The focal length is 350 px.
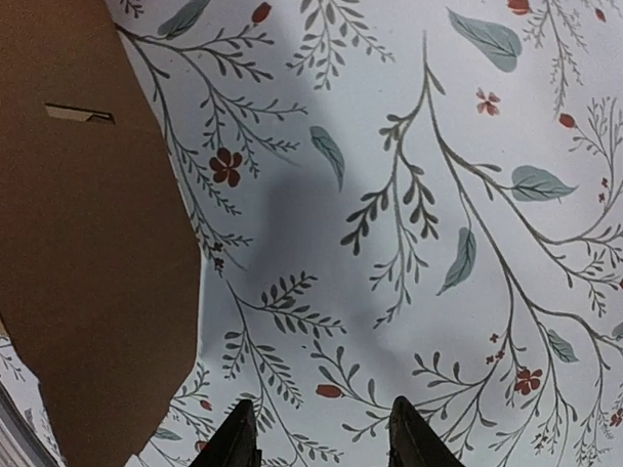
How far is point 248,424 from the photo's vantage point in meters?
0.085

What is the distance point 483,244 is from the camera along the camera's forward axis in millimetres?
124

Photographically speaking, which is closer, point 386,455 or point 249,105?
point 249,105

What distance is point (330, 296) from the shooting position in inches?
5.24

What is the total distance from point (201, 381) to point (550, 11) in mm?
227

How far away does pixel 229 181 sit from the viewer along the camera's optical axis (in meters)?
0.129

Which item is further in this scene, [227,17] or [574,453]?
[574,453]

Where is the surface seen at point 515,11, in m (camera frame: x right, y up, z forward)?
(0.083, 0.090, 0.105)

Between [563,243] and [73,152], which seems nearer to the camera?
[73,152]

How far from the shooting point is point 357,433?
0.144m

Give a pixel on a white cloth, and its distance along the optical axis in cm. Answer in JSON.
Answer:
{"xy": [450, 247], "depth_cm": 12.5}

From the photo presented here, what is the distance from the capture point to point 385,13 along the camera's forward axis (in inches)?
4.41

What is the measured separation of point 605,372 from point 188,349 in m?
0.207

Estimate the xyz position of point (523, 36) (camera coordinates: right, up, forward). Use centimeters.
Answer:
(8.4, 7.9, 10.7)

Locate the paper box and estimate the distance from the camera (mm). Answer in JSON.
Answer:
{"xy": [81, 247], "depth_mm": 73}

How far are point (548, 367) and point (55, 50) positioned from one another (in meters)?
0.230

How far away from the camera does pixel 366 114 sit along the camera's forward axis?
0.120 meters

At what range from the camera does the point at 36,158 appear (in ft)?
0.208

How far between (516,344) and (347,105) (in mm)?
122
